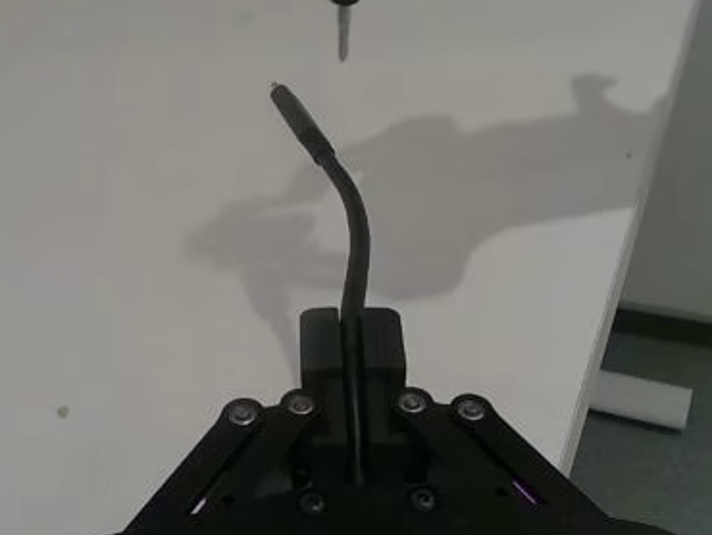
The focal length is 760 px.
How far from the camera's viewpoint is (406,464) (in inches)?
6.27

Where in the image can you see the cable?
[355,231]

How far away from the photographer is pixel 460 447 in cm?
15.3

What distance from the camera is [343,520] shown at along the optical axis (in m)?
0.124

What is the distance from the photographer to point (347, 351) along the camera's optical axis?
175 millimetres

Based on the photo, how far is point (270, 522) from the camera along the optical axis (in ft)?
0.406

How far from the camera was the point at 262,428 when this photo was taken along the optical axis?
15.8 centimetres

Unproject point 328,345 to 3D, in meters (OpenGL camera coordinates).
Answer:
(-0.007, -0.018, -0.175)

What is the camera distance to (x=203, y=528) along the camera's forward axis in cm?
12.4

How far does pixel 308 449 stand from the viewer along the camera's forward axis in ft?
0.517
